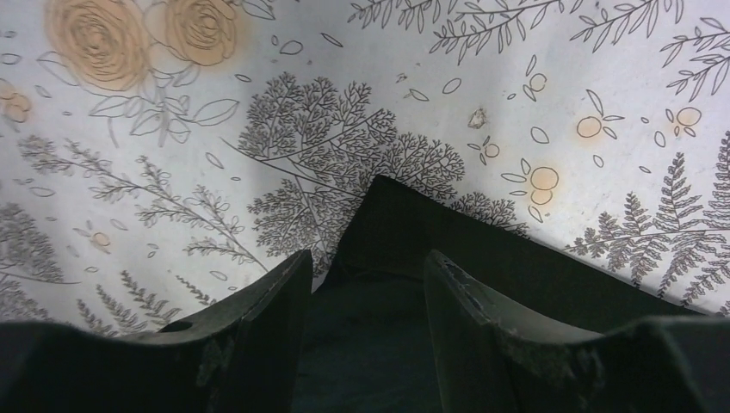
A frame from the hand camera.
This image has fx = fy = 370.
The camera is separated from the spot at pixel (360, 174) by 153 mm.
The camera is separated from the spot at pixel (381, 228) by 161 mm.
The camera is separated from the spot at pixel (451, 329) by 98 mm.
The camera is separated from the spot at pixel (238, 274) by 180 mm.
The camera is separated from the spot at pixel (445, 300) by 106 mm.
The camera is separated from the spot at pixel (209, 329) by 72 mm.
